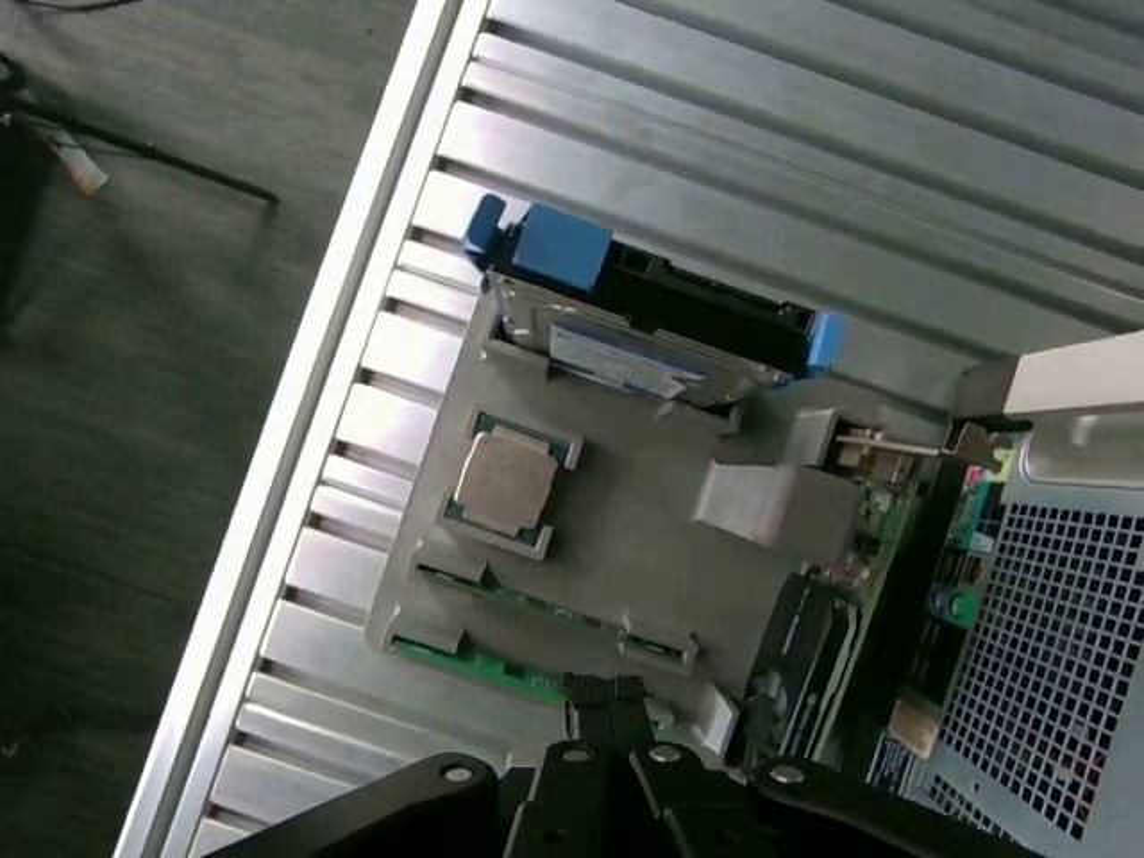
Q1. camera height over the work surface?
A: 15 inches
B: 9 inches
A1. A

